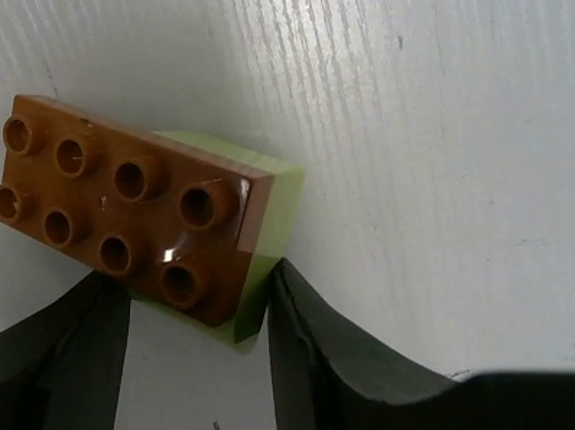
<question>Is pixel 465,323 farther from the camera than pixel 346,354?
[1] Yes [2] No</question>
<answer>1</answer>
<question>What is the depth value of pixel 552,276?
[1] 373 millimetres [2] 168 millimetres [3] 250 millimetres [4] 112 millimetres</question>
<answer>2</answer>
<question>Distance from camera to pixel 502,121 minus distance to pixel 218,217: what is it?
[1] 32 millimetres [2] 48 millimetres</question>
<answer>2</answer>
